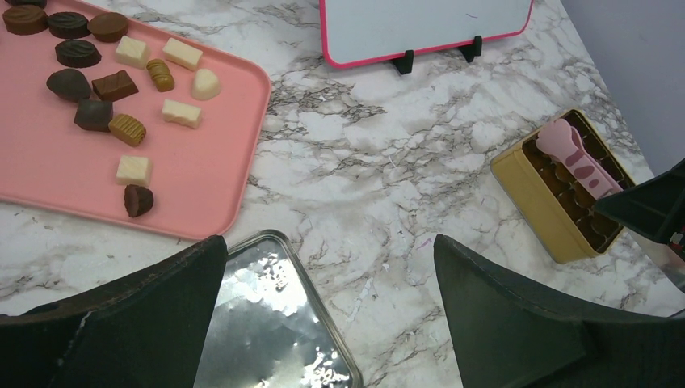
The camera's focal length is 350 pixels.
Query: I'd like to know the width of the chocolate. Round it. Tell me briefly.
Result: A gripper closing on the chocolate needs an opening of about 1 in.
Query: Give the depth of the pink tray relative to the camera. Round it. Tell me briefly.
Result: Looking through the camera, the pink tray is about 14 in away.
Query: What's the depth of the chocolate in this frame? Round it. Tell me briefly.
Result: The chocolate is at a depth of 13 in.
